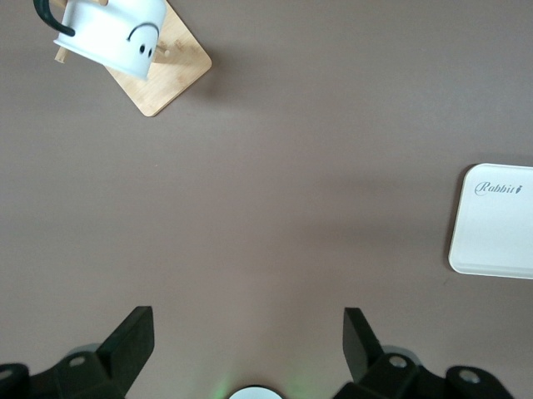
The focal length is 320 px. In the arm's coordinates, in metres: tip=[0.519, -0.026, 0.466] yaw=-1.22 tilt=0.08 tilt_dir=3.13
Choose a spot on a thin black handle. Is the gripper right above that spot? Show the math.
Thin black handle: pixel (62, 27)
Spot straight below the gripper: (271, 195)
Gap right in the picture ≈ -0.189 m
Gap up in the picture ≈ 0.206 m
Picture right, in the arm's axes = (cos(yaw), sin(yaw)) = (cos(-1.22), sin(-1.22)) = (0.344, -0.939)
Picture up, in the arm's axes = (-sin(yaw), cos(yaw)) = (0.939, 0.344)
Move = gap right * picture right + gap up * picture up = -0.189 * (0.344, -0.939) + 0.206 * (0.939, 0.344) = (0.128, 0.248) m
Goal = tip + move = (0.519, -0.026) + (0.128, 0.248) = (0.647, 0.222) m
Length of the move = sqrt(0.128^2 + 0.248^2) = 0.279 m
Lined up (within 0.02 m)? 0.279 >= 0.02, so no
